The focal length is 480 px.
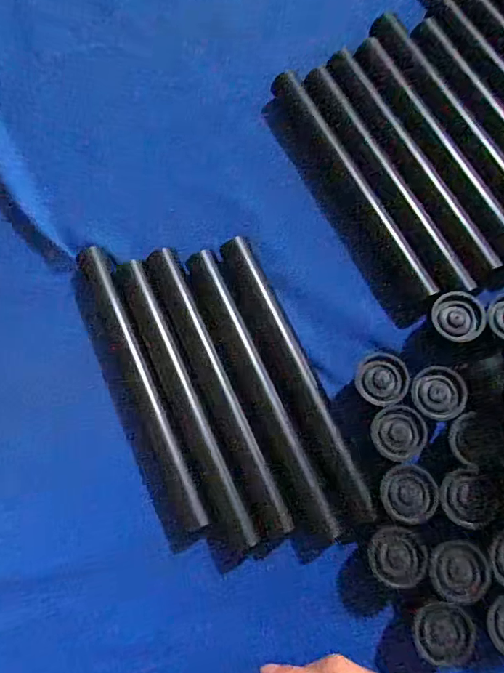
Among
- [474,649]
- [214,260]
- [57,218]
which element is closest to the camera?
[474,649]

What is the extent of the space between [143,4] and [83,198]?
7.86 inches

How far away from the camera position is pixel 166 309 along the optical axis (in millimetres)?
359

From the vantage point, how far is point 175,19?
443mm

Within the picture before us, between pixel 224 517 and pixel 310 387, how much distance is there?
4.21 inches

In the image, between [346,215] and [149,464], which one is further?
[346,215]

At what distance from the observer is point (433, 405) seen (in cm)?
31.5

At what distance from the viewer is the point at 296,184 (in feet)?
1.288

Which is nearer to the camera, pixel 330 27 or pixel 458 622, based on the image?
pixel 458 622

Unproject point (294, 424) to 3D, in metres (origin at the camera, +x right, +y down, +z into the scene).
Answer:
(0.030, 0.061, 0.333)

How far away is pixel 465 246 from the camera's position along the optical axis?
0.352m

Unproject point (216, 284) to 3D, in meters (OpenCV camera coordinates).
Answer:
(-0.027, -0.039, 0.359)

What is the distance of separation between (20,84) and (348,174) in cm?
30.9

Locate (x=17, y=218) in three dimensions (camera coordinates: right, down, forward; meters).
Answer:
(-0.198, -0.100, 0.404)

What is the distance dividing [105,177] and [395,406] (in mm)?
312

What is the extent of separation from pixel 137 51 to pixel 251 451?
379mm

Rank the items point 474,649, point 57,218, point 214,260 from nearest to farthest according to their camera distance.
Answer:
point 474,649 → point 214,260 → point 57,218

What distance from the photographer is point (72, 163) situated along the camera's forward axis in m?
0.427

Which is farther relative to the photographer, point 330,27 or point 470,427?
point 330,27

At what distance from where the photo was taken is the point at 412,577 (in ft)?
0.956

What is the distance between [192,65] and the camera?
0.436 metres

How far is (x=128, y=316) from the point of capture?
14.03 inches

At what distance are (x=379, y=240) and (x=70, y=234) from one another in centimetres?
25.2
